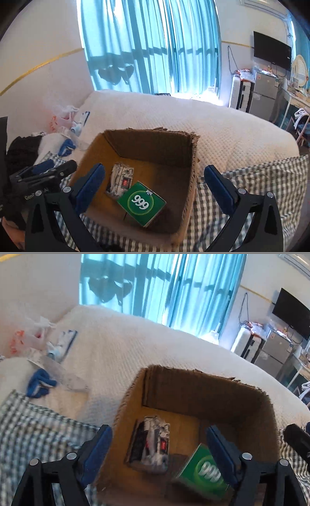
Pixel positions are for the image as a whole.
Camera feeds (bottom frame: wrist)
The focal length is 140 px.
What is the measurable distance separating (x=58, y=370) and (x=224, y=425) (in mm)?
485

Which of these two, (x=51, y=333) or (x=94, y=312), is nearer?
(x=51, y=333)

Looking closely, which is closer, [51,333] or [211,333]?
[51,333]

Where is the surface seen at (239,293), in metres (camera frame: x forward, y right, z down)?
(1.411, 1.090, -1.163)

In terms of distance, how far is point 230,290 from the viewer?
1515 millimetres

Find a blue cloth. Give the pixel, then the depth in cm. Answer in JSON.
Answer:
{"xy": [38, 384], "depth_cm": 32.2}

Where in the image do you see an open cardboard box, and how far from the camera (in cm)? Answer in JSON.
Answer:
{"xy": [211, 390], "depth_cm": 26.9}

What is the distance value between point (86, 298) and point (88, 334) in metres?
0.539

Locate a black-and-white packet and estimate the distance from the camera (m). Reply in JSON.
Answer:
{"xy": [151, 444], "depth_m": 0.262}

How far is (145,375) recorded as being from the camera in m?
0.272

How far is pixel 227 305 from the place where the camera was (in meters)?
1.645

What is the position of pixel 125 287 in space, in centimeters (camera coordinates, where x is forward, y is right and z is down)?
(100.0, -24.8, -77.3)

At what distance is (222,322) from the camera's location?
1.776 meters

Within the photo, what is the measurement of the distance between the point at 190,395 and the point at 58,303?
31.32 inches

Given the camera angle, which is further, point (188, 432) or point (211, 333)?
point (211, 333)

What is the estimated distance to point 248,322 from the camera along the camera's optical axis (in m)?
1.490

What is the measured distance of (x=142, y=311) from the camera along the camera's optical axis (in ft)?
4.717

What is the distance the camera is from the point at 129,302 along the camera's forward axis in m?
1.135

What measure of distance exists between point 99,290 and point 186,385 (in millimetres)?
1001

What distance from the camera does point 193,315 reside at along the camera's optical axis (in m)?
1.941
